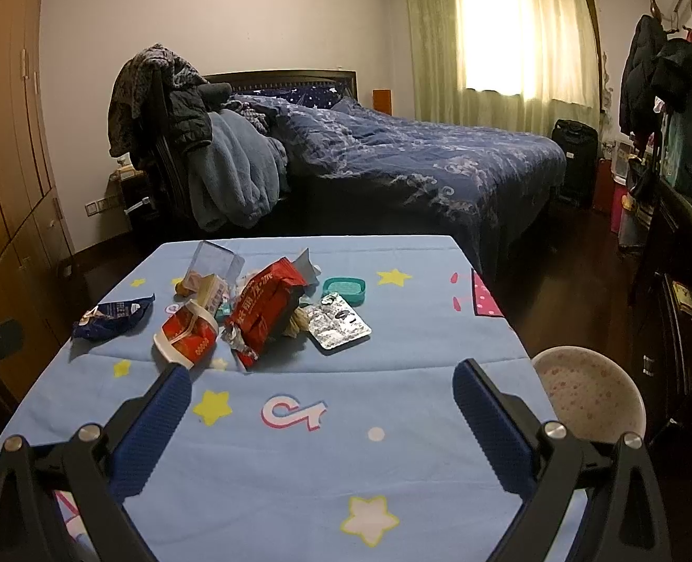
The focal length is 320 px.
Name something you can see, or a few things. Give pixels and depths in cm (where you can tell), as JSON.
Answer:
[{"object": "blue snack wrapper", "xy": [114, 319], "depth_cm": 32.8}, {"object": "white spotted bin", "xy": [588, 395], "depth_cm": 39.4}, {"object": "light blue star-print cloth", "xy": [303, 447], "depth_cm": 22.5}, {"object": "clear plastic box", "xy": [216, 262]}, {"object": "teal lid", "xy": [344, 290], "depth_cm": 40.1}, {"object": "blue bed", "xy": [428, 160], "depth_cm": 83.0}]

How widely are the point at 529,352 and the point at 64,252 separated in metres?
2.06

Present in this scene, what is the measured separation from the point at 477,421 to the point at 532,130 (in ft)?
10.76

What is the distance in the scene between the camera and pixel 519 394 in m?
0.26

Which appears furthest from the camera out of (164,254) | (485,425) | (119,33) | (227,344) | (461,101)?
(461,101)

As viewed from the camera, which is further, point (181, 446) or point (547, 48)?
point (547, 48)

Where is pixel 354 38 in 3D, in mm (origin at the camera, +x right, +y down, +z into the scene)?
(139, -2507, 2644)

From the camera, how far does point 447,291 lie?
16.11 inches

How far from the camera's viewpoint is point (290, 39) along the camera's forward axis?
222.0cm

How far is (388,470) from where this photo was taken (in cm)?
20.7

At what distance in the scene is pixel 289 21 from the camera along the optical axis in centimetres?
212.5

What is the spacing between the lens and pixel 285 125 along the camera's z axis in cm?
98.3

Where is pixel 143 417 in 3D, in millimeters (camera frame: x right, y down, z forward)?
(-56, 39, 71)

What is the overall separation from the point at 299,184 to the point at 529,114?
268.0cm

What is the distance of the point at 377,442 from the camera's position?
9.05 inches

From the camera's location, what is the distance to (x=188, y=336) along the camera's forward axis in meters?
0.30

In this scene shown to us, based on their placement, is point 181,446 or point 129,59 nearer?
point 181,446

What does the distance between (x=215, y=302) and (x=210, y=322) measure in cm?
6.1
